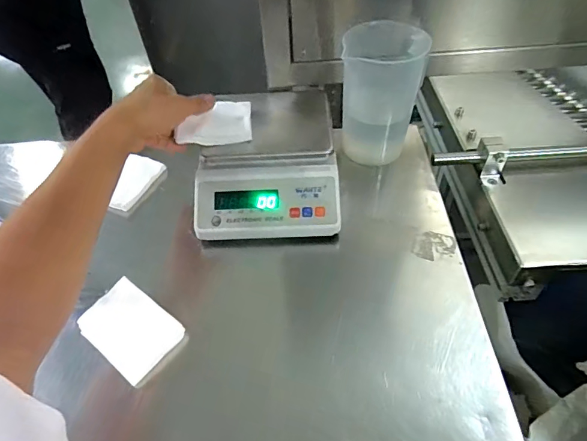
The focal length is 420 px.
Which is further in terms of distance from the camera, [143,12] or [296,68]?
[143,12]

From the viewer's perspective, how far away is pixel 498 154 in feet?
1.987

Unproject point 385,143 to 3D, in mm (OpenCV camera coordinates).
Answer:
(137, -114, 621)

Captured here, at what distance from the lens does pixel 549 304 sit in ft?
3.761

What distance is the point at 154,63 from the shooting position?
5.917 ft

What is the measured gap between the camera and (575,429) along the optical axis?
2.041 feet

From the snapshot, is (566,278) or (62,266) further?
(566,278)

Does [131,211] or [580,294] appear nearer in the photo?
[131,211]

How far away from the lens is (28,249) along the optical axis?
1.114 ft

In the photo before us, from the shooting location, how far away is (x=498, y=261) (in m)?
0.594

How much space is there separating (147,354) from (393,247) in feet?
1.340

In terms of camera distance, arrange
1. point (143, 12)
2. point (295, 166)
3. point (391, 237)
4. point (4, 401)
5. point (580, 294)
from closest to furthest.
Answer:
point (4, 401) → point (295, 166) → point (391, 237) → point (580, 294) → point (143, 12)

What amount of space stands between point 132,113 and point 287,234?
0.228 meters

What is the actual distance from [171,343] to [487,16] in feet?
3.526

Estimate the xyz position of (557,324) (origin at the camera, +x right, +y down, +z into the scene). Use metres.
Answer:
(0.703, 0.275, 1.107)

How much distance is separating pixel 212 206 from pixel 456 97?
625mm

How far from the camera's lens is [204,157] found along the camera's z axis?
544 millimetres

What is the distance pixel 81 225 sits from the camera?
0.379 meters

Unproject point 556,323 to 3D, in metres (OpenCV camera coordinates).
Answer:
(0.701, 0.274, 1.109)

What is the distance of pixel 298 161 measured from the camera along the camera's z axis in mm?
553

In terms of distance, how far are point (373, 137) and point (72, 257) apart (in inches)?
16.97

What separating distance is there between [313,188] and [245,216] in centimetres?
9.6

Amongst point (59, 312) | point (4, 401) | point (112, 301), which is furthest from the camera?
point (112, 301)
